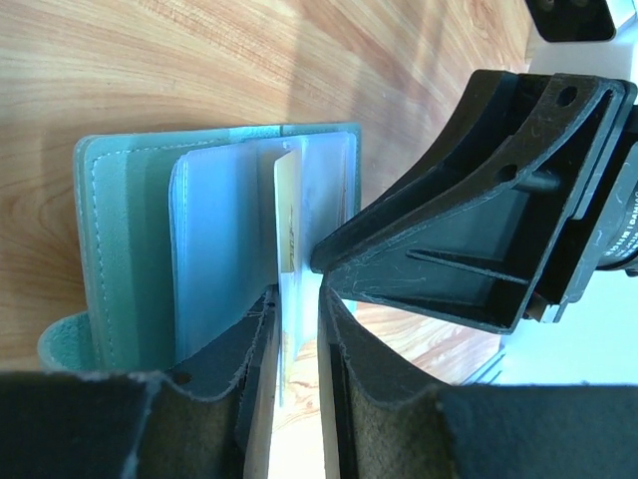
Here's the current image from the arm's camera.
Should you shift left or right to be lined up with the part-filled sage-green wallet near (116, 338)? left
